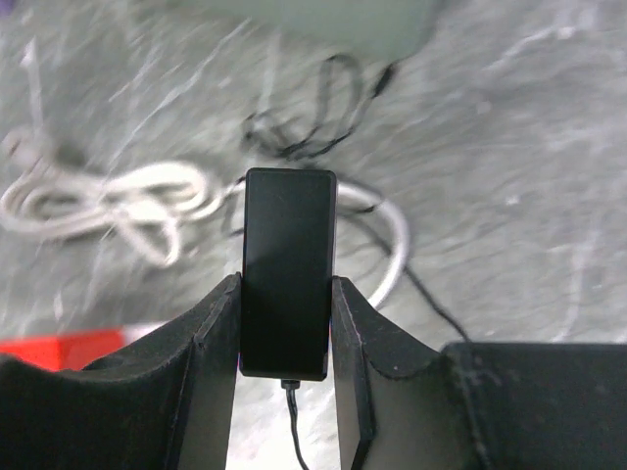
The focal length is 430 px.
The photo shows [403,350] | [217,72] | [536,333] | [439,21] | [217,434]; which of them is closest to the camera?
[403,350]

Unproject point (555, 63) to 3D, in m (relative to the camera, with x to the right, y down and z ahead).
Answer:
(0.164, -0.117, 0.288)

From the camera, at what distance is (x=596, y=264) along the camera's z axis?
0.271 m

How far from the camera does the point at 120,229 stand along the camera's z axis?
0.299 m

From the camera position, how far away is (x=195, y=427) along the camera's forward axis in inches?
3.28

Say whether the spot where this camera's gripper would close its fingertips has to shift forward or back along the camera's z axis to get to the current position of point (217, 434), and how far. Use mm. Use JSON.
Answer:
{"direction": "back", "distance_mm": 45}

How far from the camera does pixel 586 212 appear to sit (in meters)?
0.275

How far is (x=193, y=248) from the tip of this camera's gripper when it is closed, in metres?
0.181

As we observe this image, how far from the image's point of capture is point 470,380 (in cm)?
3.6

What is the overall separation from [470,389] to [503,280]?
0.874 feet

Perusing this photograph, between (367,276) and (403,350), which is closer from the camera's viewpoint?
(403,350)

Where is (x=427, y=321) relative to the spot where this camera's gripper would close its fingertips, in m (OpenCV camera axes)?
(0.084, 0.039, 0.132)

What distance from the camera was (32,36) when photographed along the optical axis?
0.352 metres

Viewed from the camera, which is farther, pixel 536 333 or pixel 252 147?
pixel 252 147

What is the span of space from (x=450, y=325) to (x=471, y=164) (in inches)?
4.30

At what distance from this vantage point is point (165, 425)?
0.066m

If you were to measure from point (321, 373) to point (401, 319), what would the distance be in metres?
0.156

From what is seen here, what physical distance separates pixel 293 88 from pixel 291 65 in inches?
0.74

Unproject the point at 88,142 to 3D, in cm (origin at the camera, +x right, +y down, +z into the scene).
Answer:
(-17.9, -7.4, 33.3)

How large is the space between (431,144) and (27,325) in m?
0.333

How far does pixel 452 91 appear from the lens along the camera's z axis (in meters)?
0.296

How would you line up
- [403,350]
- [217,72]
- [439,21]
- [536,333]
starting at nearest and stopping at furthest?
[403,350] → [536,333] → [439,21] → [217,72]

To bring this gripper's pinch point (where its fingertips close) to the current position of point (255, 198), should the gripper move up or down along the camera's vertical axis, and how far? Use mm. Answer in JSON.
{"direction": "up", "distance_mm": 30}

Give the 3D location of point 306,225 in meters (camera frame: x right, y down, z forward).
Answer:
(-0.002, -0.003, 0.136)

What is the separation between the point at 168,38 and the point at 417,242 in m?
0.249

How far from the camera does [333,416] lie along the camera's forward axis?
284mm

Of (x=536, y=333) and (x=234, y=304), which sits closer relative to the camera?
(x=234, y=304)
